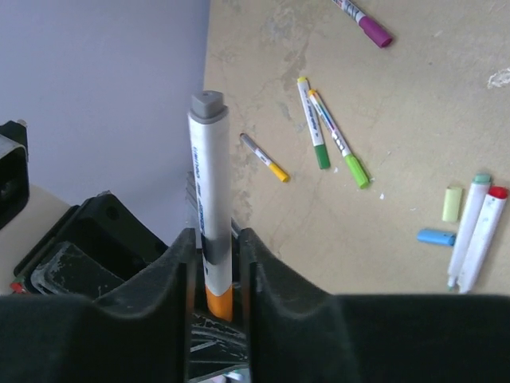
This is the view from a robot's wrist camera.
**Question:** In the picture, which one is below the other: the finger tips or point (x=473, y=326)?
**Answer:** point (x=473, y=326)

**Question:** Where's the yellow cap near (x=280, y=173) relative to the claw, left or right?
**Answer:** right

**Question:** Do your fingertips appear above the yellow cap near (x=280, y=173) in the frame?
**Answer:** no

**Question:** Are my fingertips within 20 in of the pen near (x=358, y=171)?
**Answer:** yes

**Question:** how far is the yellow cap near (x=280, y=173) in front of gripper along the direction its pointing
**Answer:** 26.9 cm

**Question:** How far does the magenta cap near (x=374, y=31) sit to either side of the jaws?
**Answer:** right by 15.3 cm

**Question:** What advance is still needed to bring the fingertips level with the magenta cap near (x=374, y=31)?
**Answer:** 25.8 cm

